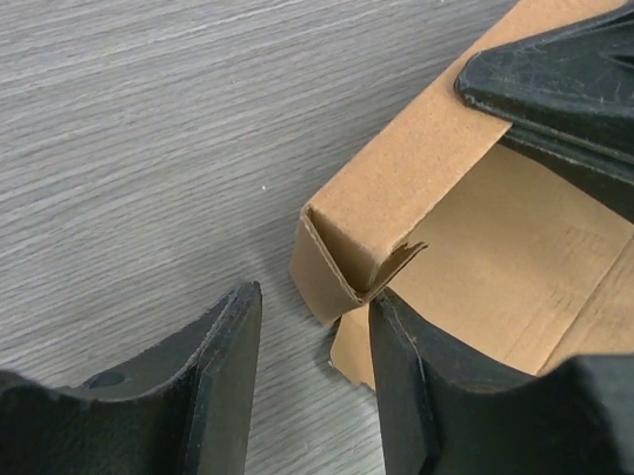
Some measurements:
Query: Could you estimate how far the paper box at pixel column 512, row 252 is from the camera in metres? Return JSON.
Result: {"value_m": 0.210}
Query: Camera distance of point column 33, row 432 in metres? Return JSON.
Result: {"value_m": 0.038}
Query: Which has more distance from the camera: point column 240, row 215 or point column 179, row 341? Return JSON.
Result: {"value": "point column 240, row 215"}
Query: depth of point column 309, row 239
Report lengths in metres. Return JSON.
Result: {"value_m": 0.123}
Query: Given 0.085 metres, is point column 25, row 148 nearer the camera than that? Return JSON.
Result: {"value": false}
